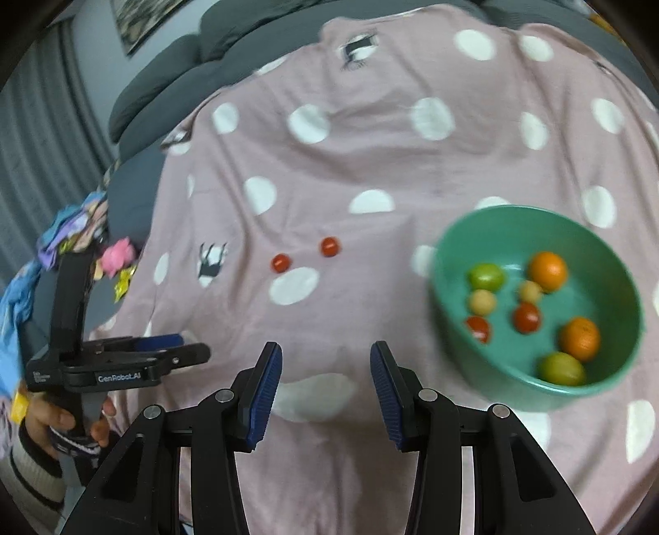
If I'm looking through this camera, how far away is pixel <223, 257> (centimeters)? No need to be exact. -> The camera is separated from pixel <223, 257> by 40 cm.
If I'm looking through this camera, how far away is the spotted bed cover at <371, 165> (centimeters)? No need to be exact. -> The camera is separated from the spotted bed cover at <371, 165> by 38 cm.
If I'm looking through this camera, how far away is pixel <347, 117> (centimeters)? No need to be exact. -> The camera is separated from pixel <347, 117> by 34 cm.
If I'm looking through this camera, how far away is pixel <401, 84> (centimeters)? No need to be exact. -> The camera is separated from pixel <401, 84> by 29 cm.
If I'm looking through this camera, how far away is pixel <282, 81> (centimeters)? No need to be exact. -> The camera is separated from pixel <282, 81> by 34 cm.
